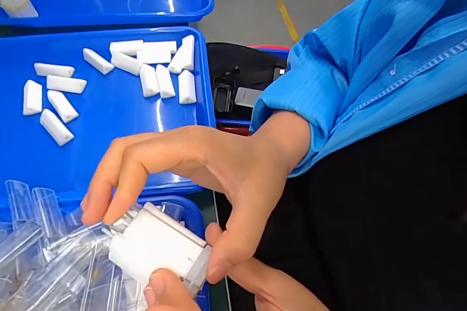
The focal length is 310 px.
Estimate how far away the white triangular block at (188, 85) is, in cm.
39.4
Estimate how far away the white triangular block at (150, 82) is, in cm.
40.1
